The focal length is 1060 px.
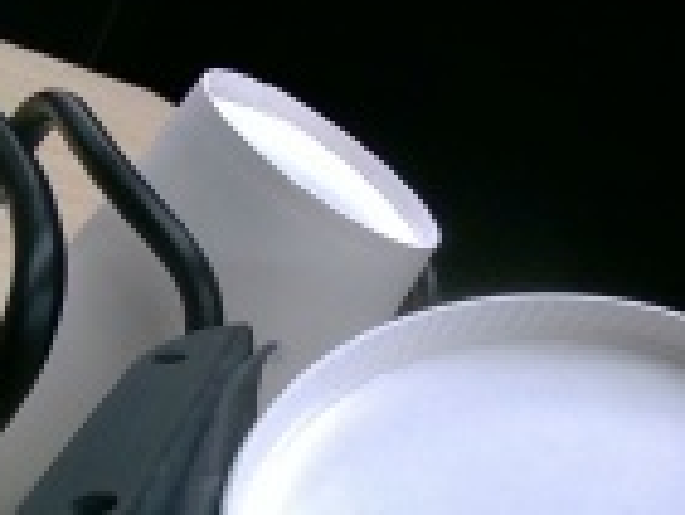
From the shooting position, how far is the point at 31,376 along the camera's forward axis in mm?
138

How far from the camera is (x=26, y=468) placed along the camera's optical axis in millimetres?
192

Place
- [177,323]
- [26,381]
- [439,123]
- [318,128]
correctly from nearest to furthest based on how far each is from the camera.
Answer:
[26,381], [177,323], [318,128], [439,123]

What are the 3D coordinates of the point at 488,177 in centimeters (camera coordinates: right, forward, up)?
(17.0, 121.4, 9.1)

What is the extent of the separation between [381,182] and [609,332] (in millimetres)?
123

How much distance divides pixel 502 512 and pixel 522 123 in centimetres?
114.3

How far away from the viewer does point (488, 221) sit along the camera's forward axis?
47.53 inches

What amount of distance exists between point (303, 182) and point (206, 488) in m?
0.10

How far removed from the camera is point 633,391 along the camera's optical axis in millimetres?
92

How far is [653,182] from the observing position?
110.4cm

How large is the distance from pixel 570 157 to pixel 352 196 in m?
1.00

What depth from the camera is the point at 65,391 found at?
19.0cm

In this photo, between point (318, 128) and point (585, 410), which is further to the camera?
point (318, 128)

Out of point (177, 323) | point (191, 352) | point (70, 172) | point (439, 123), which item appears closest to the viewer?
point (191, 352)

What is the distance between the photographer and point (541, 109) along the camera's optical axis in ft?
3.89

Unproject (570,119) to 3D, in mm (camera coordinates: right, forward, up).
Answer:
(255, 1164, 153)

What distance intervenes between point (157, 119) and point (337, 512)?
58.5 centimetres

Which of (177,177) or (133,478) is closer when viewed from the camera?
(133,478)

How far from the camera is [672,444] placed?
0.09 meters

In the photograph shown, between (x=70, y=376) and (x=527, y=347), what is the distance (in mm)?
113

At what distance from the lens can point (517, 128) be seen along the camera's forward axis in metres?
1.20

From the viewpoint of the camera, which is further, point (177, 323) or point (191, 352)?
point (177, 323)

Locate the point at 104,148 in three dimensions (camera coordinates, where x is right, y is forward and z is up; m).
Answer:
(-0.038, 0.176, 0.017)
